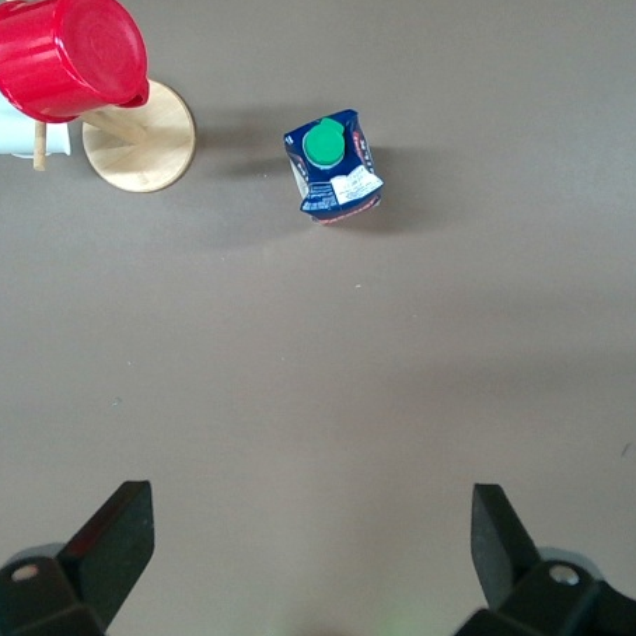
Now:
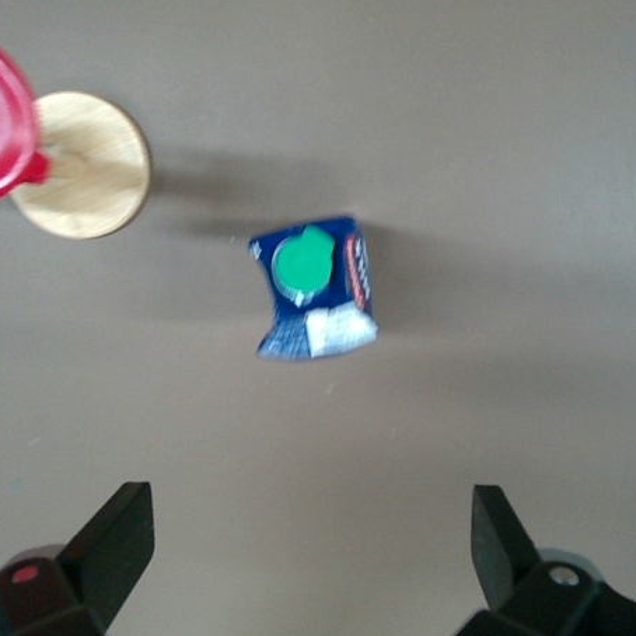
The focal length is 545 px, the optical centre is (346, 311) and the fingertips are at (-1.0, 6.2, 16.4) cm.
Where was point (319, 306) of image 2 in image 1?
[338, 174]
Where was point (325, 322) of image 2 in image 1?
[345, 184]
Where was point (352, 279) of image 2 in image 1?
[359, 150]
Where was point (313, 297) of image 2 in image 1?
[333, 167]
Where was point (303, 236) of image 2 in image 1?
[320, 124]
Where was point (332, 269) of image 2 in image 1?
[345, 144]
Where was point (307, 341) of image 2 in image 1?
[334, 196]
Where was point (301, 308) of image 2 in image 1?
[326, 175]
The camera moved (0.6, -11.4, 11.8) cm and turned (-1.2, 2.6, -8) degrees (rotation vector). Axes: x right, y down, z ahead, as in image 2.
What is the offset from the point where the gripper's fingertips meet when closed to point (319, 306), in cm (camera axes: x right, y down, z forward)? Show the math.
Same point in image 1: (338, 174)
Lens distortion: small
Without the rotation = (338, 174) rotated by (1.2, -2.6, 8) degrees = (333, 160)
Disparity in y = 160 − 306 = -146 px
Pixels from centre = 160 − 311 = -151 px
Depth = (focal length × move down − pixels from centre × move ahead) / disparity = (545 × (-11.4) − (-151) × 11.8) / (-146) = (-6213 − (-1781.8)) / (-146) = -4431.2 / (-146) = 30.4 cm
Right of the camera = (x − centre x) × depth / focal length = (319 − 346) × 30.4 / 545 = -1.5 cm
Down from the camera = (y − centre y) × depth / focal length = (306 − 311) × 30.4 / 545 = -0.3 cm
From the fingertips = (right, down, depth) − fingertips = (-1.5, -0.3, 30.4) − (-1.0, 6.2, 16.4) = (-0.5, -6.5, 14.0) cm
Would closing now pinch that exact spot? no
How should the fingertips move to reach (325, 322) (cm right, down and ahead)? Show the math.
Same point in image 1: (345, 184)
Lens distortion: small
Without the rotation = (345, 184) rotated by (1.2, -2.6, 8) degrees = (339, 171)
Disparity in y = 171 − 322 = -151 px
Pixels from centre = 171 − 311 = -140 px
Depth = (focal length × move down − pixels from centre × move ahead) / disparity = (545 × (-11.4) − (-140) × 11.8) / (-151) = (-6213 − (-1652)) / (-151) = -4561 / (-151) = 30.2 cm
Right of the camera = (x − centre x) × depth / focal length = (325 − 346) × 30.2 / 545 = -1.2 cm
Down from the camera = (y − centre y) × depth / focal length = (322 − 311) × 30.2 / 545 = 0.6 cm
From the fingertips = (right, down, depth) − fingertips = (-1.2, 0.6, 30.2) − (-1.0, 6.2, 16.4) = (-0.2, -5.6, 13.8) cm
Would closing now pinch that exact spot? no
